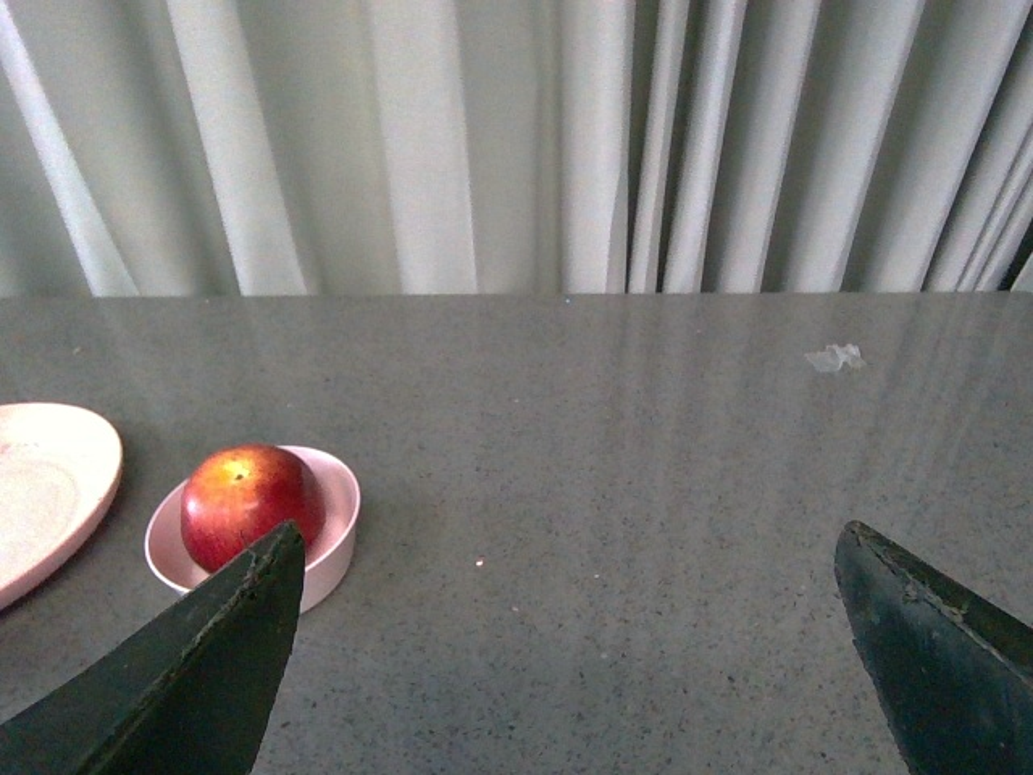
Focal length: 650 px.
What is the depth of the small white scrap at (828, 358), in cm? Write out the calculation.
Actual size ≈ 5.4 cm
Opposite edges: (806, 358), (862, 358)
Apparent size = 862 − 806 = 56 px
Distance from the camera = focal length × actual size / apparent size = 650 × 5.4 / 56 = 62.7 cm
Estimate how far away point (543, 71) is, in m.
0.617
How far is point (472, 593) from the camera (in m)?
0.381
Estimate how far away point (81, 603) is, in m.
0.376
